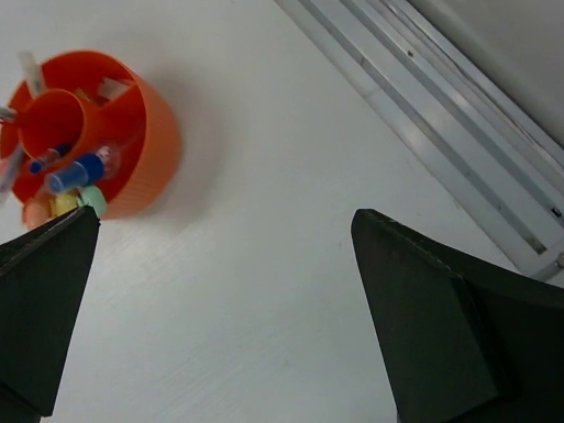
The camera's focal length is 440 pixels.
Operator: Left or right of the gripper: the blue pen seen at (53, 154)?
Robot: Left.
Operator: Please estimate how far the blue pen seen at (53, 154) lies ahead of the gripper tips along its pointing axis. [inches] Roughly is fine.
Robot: 7 in.
